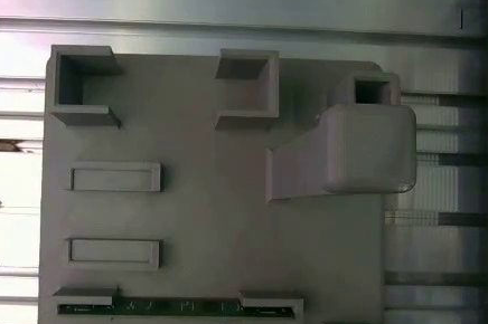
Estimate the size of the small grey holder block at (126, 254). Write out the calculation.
True size ≈ 5.4 cm
Edges: (69, 253), (159, 255)
Size in the image = √((159 - 69)² + (255 - 253)²) = 90 px
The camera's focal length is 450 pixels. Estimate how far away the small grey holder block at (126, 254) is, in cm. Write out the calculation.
Distance = focal length × true size / size in the image = 450 × 5.4 / 90 = 27.0 cm
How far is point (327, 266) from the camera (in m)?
0.280
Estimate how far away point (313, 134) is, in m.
0.167
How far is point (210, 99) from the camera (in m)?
0.281
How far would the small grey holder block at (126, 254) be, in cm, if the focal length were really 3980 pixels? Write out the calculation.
Distance = focal length × true size / size in the image = 3980 × 5.4 / 90 = 238.8 cm
